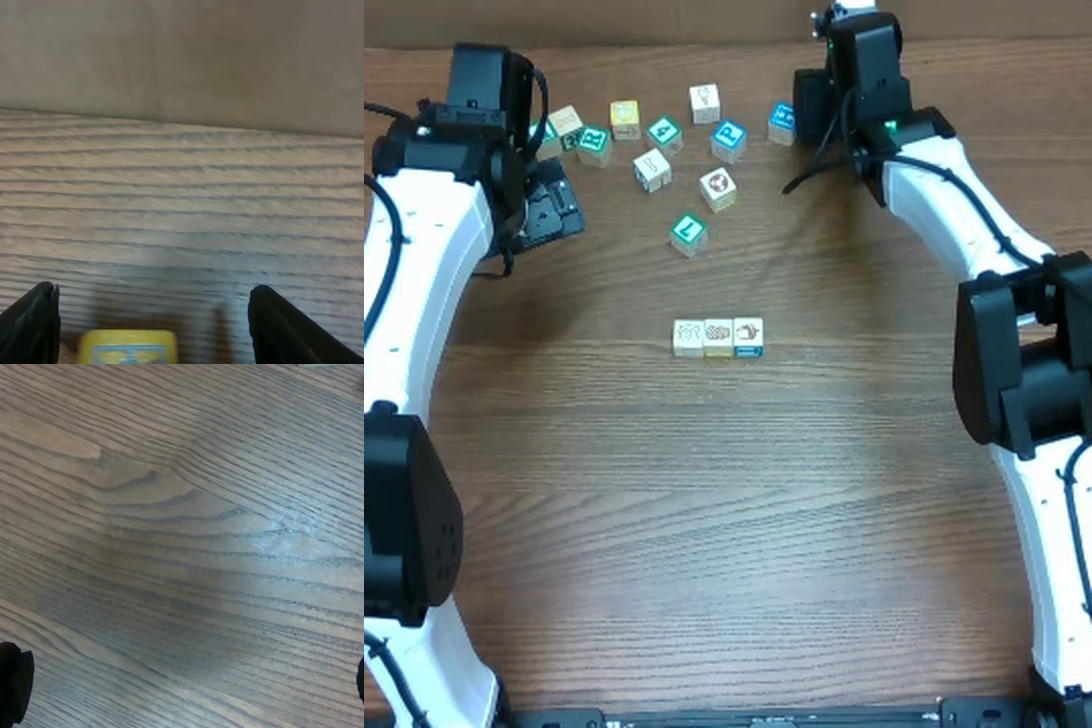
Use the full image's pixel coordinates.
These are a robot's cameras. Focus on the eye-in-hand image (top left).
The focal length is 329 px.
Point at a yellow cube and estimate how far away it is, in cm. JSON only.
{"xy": [129, 348], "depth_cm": 10.1}
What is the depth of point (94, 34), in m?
0.131
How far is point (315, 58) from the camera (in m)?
0.126
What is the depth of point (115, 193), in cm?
15.8
